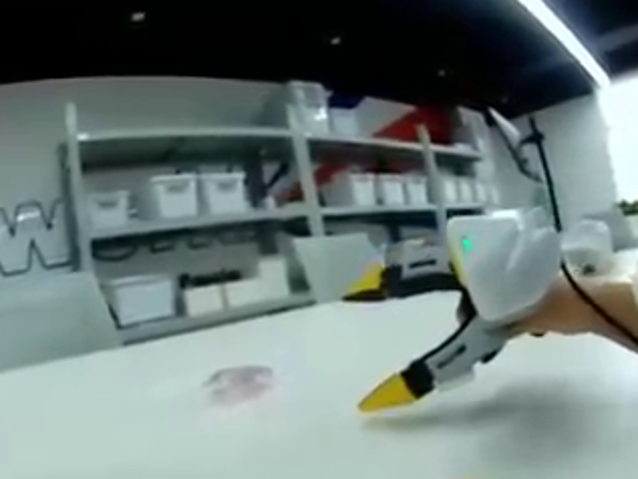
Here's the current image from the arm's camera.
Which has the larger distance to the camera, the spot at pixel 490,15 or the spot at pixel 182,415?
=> the spot at pixel 490,15
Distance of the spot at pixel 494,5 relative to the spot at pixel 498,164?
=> 2.47 metres
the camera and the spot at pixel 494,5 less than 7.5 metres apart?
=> yes
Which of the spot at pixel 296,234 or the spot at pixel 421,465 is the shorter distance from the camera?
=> the spot at pixel 421,465
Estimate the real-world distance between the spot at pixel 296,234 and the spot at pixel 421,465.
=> 3.32 metres
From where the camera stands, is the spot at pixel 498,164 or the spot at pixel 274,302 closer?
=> the spot at pixel 274,302
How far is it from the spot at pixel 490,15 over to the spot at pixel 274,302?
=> 3.37 metres
